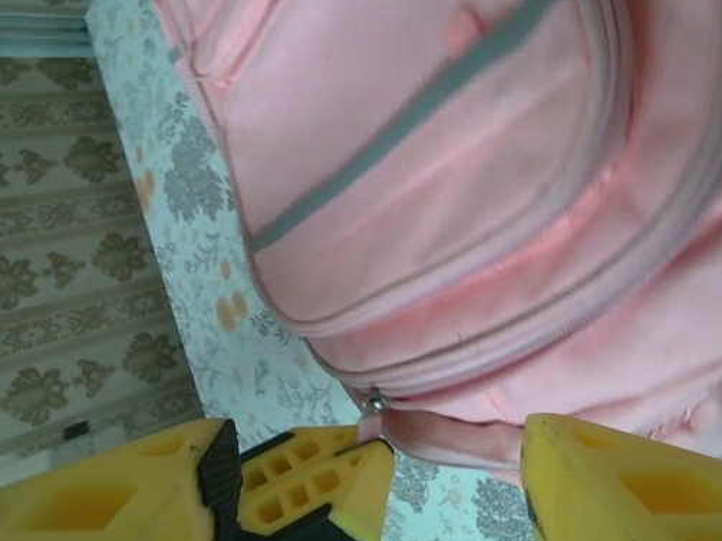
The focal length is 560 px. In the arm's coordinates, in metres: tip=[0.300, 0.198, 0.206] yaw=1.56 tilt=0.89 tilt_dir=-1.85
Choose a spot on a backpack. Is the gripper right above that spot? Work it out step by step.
Backpack: at (483, 142)
Spot straight below the gripper: (649, 297)
Gap right in the picture: about -0.053 m
Gap up in the picture: about 0.040 m
Picture right, in the arm's axes = (cos(yaw), sin(yaw)) = (cos(1.56), sin(1.56)) = (0.011, 1.000)
Picture up, in the arm's axes = (-sin(yaw), cos(yaw)) = (-1.000, 0.011)
Move = gap right * picture right + gap up * picture up = -0.053 * (0.011, 1.000) + 0.040 * (-1.000, 0.011) = (-0.041, -0.053) m
Goal = tip + move = (0.300, 0.198) + (-0.041, -0.053) = (0.259, 0.145) m
Length of the move = sqrt((-0.041)^2 + (-0.053)^2) = 0.067 m
Lined up (within 0.02 m)? 0.067 >= 0.02, so no
